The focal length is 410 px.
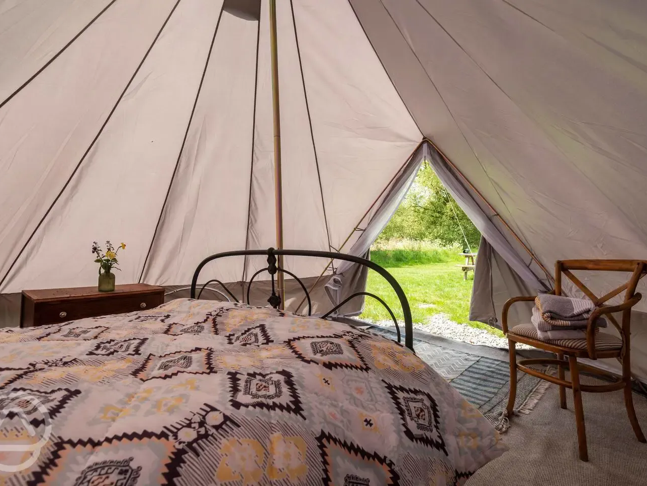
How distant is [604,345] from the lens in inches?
82.9

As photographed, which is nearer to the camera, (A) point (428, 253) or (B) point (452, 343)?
(B) point (452, 343)

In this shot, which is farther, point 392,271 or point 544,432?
point 392,271

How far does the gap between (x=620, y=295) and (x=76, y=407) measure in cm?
307

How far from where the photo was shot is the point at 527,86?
2017 millimetres

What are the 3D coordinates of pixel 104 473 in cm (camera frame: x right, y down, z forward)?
(-35, 36, 64)

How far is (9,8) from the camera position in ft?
5.72

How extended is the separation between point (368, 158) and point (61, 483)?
319 centimetres

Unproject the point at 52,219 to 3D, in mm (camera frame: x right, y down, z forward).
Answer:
(-1745, -149, 2623)

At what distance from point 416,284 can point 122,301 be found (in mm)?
5784

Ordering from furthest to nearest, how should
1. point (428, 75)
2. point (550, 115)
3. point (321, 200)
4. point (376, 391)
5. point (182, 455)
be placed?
point (321, 200) → point (428, 75) → point (550, 115) → point (376, 391) → point (182, 455)

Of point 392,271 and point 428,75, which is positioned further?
point 392,271

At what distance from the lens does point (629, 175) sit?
2050mm

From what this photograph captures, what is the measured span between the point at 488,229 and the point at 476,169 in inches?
21.4

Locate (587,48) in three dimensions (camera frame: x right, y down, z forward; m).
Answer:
(1.04, -0.76, 1.65)

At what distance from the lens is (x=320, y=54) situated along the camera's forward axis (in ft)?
8.92

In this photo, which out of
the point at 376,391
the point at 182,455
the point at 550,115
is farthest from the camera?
the point at 550,115

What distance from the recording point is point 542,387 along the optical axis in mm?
2958

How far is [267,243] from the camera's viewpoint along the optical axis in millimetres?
3585

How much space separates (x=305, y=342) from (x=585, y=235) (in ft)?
7.39

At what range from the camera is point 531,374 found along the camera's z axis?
220 centimetres

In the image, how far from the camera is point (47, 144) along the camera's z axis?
2.34 meters

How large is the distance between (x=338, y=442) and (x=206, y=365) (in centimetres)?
39
